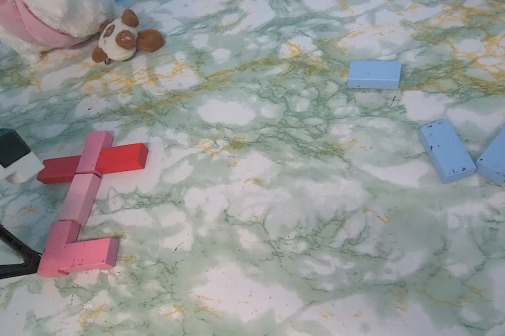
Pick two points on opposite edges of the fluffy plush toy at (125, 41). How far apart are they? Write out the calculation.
True size ≈ 5.8 cm
Opposite edges: (119, 18), (130, 56)
Size in the image = √((130 - 119)² + (56 - 18)²) = 40 px
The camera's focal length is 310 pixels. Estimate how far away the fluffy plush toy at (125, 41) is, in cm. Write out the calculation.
Depth = focal length × true size / size in the image = 310 × 5.8 / 40 = 45.0 cm
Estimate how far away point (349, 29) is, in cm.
42.4
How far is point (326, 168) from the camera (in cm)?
33.9
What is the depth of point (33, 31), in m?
0.467
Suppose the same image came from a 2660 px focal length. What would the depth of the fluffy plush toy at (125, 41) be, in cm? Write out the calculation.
Depth = focal length × true size / size in the image = 2660 × 5.8 / 40 = 385.7 cm
